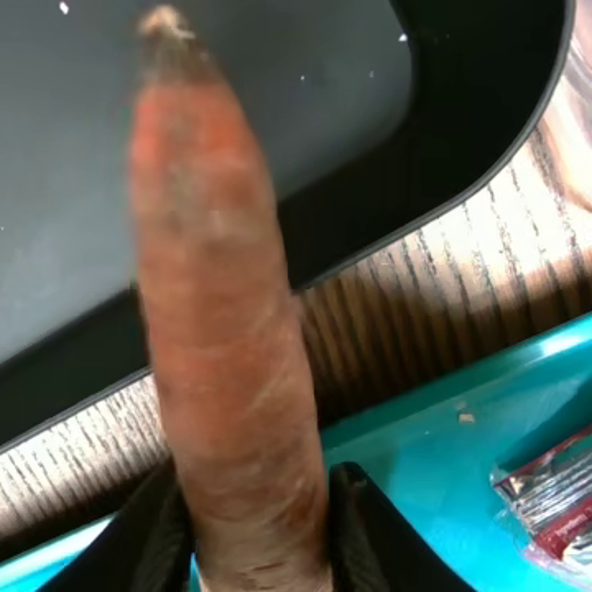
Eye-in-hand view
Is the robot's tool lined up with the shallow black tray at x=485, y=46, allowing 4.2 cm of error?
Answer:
no
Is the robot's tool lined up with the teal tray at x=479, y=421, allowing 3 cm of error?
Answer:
no
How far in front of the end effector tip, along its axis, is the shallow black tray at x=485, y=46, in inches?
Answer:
0.7 in more.
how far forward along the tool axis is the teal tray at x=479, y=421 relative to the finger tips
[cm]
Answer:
2.3 cm along the approach axis.
